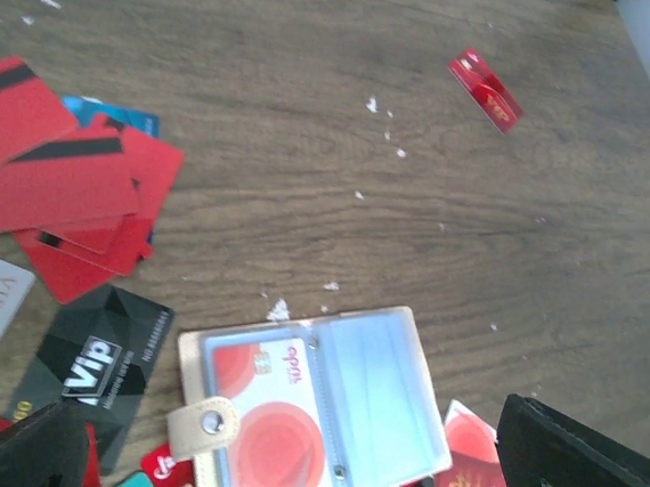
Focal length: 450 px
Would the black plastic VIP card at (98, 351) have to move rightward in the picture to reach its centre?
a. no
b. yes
b

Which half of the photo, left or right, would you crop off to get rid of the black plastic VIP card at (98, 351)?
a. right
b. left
b

